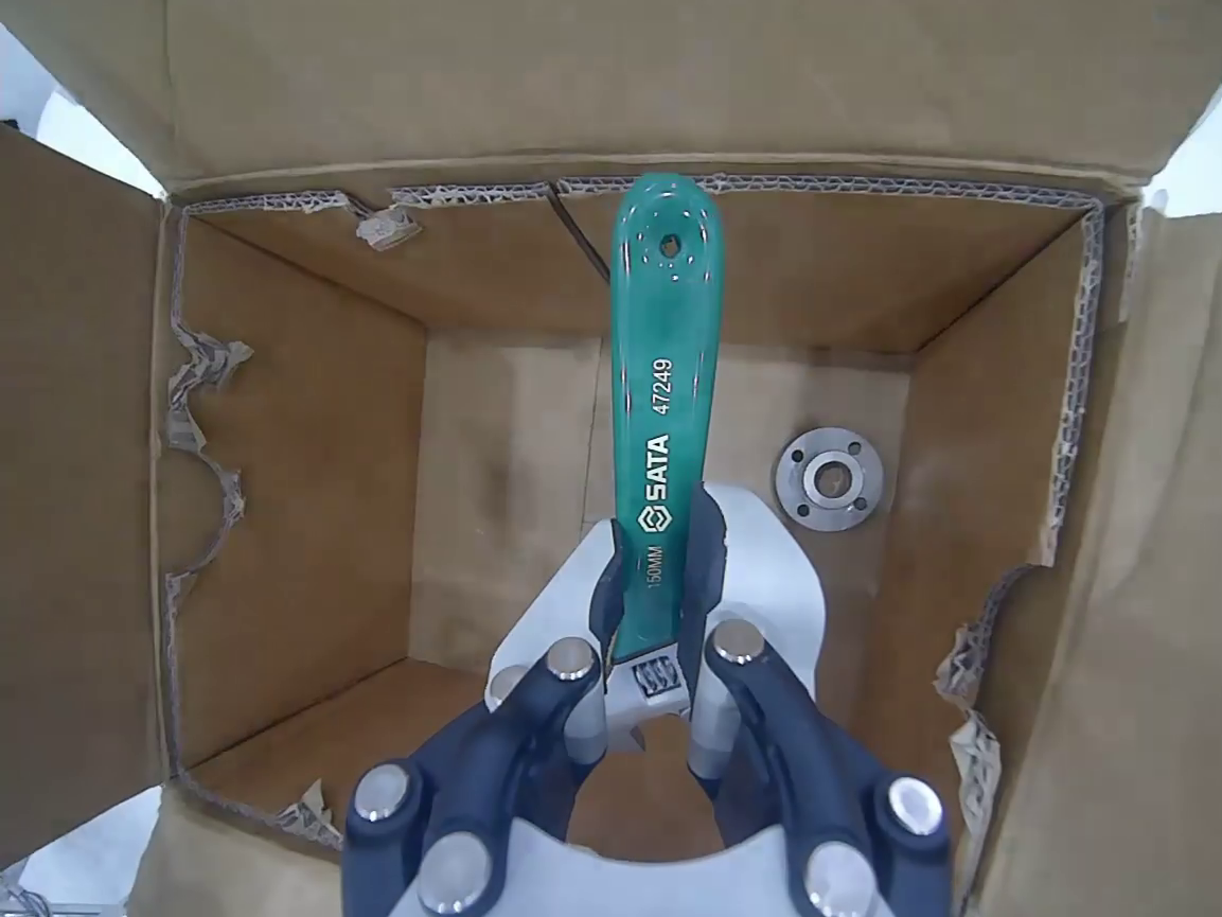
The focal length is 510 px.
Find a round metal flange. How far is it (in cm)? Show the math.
Pixel: (827, 476)
Opposite edges: (775, 479), (883, 479)
Apparent span = 883 - 775 = 108 px
Physical span ≈ 5.6 cm
Distance from the camera = focal length · physical span / apparent span = 510 · 5.6 / 108 = 26.4 cm
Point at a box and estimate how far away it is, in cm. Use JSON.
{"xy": [1095, 593], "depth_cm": 11.5}
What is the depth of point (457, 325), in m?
0.307
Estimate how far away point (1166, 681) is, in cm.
10.3
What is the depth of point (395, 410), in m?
0.297
